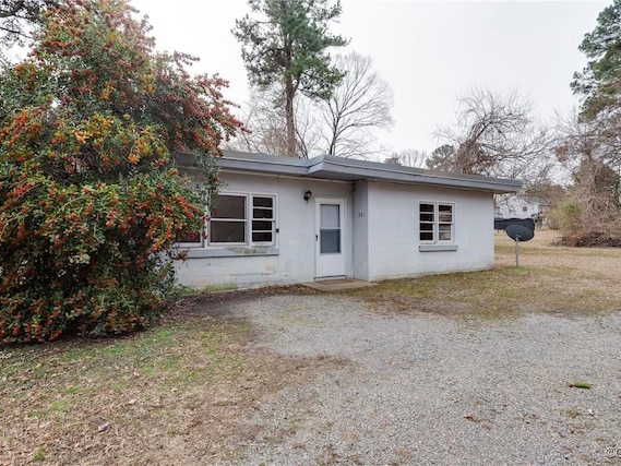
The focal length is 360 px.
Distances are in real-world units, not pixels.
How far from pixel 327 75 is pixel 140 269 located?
1288 cm

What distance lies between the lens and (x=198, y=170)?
17.8 ft

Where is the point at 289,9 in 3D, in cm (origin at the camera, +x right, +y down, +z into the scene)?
(-80, -885, 1421)

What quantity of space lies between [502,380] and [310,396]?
156 centimetres

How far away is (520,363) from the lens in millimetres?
3165

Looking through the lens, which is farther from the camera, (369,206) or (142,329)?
(369,206)

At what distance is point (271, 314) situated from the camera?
16.7 feet

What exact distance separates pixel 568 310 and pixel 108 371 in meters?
5.86

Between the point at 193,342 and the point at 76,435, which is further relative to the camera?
the point at 193,342

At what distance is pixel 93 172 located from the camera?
13.2 feet

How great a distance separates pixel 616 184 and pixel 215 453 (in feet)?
71.7

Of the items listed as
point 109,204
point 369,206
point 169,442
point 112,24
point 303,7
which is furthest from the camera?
point 303,7

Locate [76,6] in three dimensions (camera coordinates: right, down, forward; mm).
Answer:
(-2720, -2652, 4293)

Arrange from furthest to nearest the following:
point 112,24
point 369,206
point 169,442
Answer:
1. point 369,206
2. point 112,24
3. point 169,442

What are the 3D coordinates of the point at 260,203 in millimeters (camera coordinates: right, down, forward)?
(-969, -576, 7020)

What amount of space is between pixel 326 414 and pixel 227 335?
6.75 ft

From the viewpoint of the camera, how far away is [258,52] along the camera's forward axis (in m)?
15.1

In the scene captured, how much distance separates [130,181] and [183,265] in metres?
2.67

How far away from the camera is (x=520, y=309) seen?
5268mm

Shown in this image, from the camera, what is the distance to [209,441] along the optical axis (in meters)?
2.11

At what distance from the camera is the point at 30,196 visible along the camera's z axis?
3489 mm

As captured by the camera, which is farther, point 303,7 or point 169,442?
point 303,7

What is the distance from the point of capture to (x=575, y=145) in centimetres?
1700
